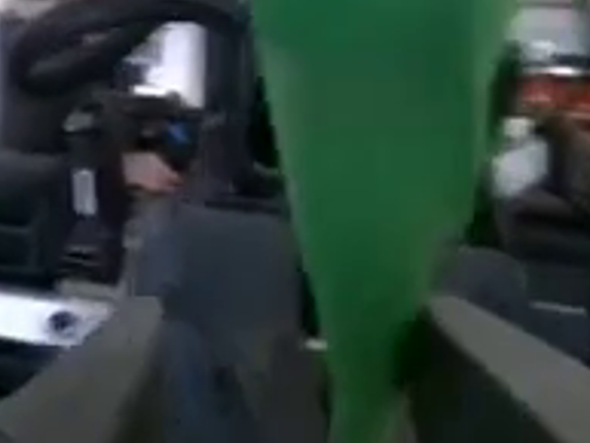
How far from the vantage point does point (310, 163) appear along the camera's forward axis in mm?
97

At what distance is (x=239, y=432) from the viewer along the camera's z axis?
174 millimetres

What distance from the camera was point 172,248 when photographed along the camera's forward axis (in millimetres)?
182

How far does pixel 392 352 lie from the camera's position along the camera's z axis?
10.7 cm

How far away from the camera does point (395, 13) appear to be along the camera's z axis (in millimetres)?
91

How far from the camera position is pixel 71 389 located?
0.079 meters

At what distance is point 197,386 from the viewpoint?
0.178 meters

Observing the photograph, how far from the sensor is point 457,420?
9.3 centimetres

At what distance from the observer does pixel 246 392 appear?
6.82 inches
